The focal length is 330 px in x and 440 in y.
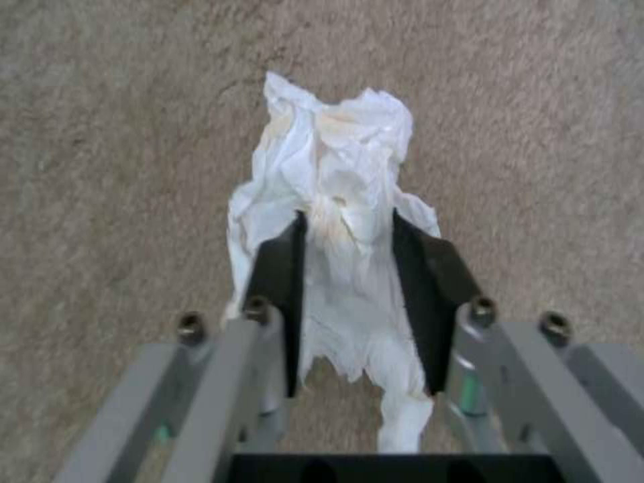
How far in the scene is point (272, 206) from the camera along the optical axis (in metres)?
0.127

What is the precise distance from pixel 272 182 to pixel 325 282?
1.41 inches

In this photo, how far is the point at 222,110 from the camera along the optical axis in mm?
147

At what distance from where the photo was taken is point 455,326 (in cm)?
8.1

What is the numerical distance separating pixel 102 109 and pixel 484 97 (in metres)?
0.173

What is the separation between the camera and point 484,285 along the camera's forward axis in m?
0.135

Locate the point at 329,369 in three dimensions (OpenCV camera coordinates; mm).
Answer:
(2, 39, 132)

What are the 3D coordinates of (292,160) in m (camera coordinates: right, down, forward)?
(-0.012, -0.023, 0.124)

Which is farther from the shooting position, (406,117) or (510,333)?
(406,117)

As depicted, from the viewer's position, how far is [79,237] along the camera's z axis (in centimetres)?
14.4

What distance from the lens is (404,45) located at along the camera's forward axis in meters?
0.146

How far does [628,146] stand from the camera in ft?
0.450

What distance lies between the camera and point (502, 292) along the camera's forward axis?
0.441ft

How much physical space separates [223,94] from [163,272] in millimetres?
65

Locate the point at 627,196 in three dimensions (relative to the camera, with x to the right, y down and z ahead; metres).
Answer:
(0.126, -0.014, 0.135)

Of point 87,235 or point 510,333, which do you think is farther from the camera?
point 87,235

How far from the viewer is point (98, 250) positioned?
143 millimetres

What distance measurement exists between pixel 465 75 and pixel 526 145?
34 millimetres

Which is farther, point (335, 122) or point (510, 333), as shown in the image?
point (335, 122)

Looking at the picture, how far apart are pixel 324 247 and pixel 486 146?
7.9 cm

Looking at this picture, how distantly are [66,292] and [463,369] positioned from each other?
0.525 feet
